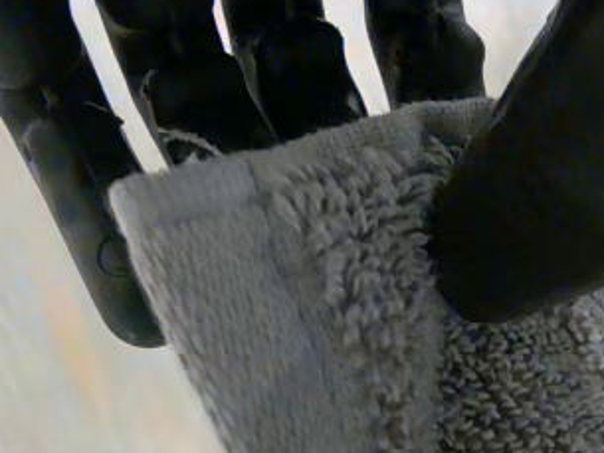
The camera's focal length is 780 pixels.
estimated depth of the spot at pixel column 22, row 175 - 57.0 cm.
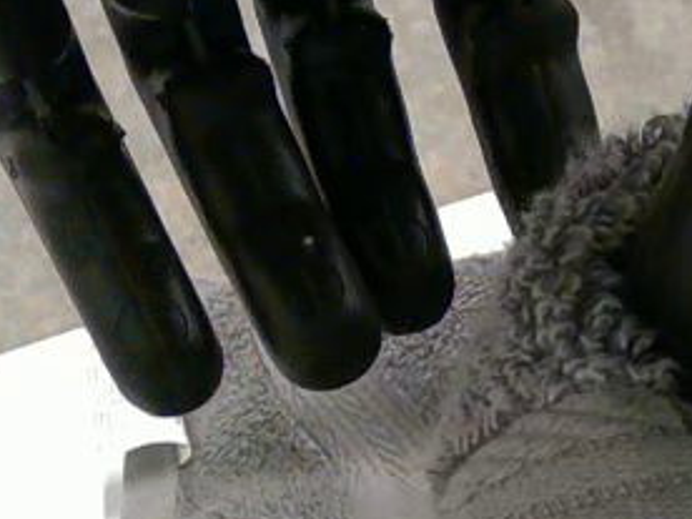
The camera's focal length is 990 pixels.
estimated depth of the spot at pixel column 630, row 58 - 71.1 cm.
